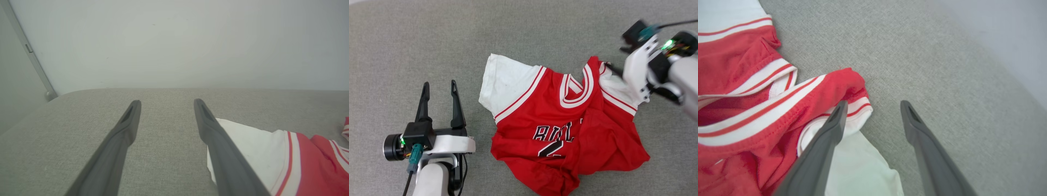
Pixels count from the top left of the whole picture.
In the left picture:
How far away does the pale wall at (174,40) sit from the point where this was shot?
48.8 cm.
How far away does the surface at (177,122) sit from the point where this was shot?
25.2 cm.
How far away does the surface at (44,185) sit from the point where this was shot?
16.2 cm.
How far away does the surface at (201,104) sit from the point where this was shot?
9.5 cm.
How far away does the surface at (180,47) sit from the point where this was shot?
49.8 cm.
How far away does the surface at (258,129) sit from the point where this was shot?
22.8 cm.
